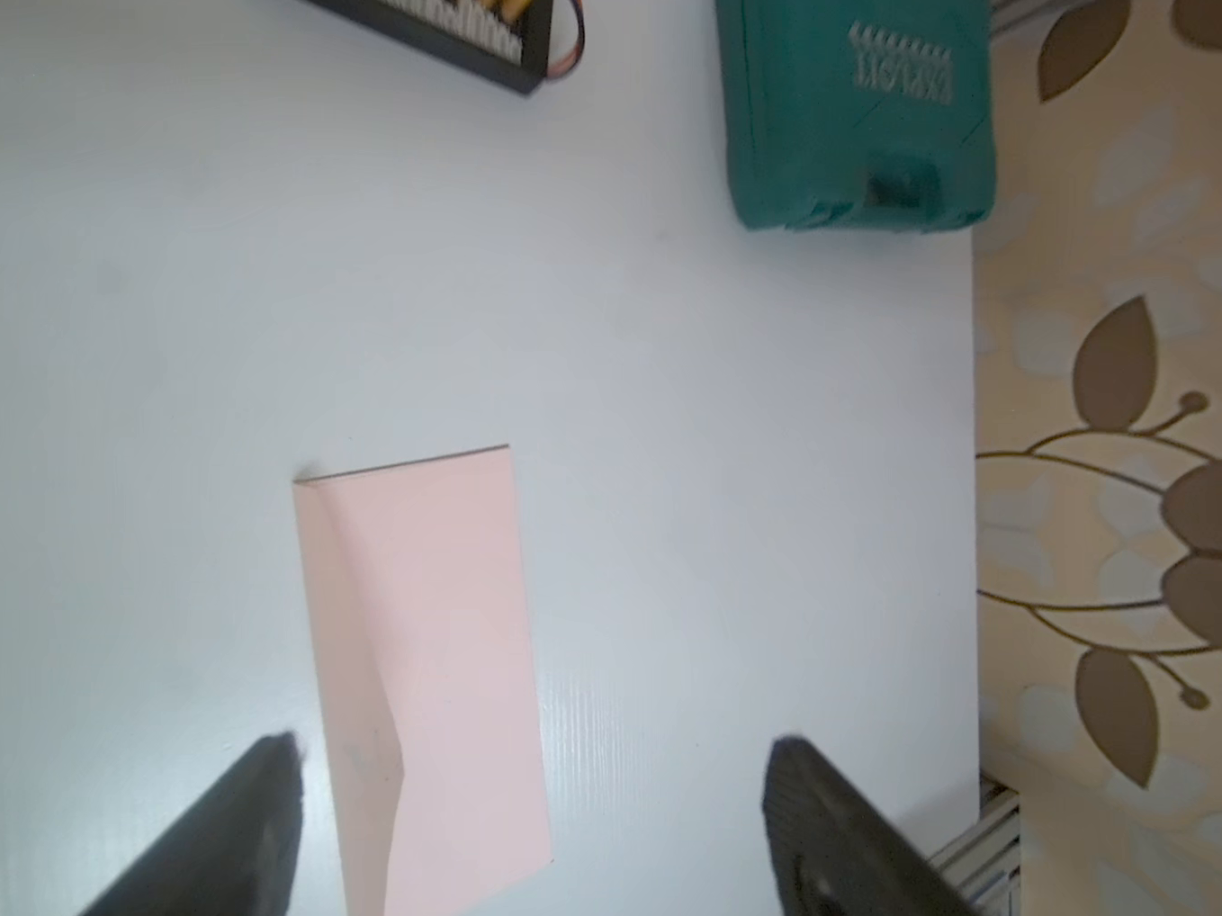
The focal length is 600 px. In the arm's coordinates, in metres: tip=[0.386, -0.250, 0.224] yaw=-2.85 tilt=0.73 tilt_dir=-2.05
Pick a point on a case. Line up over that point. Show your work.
Case: at (857, 67)
Going straight down, the gripper lands at: (292, 560)
Offset right in the picture ~ 0.317 m
Offset up in the picture ~ 0.268 m
Picture right, in the arm's axes = (cos(yaw), sin(yaw)) = (cos(-2.85), sin(-2.85)) = (-0.958, -0.287)
Picture up, in the arm's axes = (-sin(yaw), cos(yaw)) = (0.287, -0.958)
Move = offset right * picture right + offset up * picture up = 0.317 * (-0.958, -0.287) + 0.268 * (0.287, -0.958) = (-0.227, -0.348) m
Target = tip + move = (0.386, -0.250) + (-0.227, -0.348) = (0.159, -0.598) m
Distance to move = sqrt((-0.227)**2 + (-0.348)**2) = 0.415 m
Lined up before the move (within 0.02 m)? 0.415 >= 0.02, so no
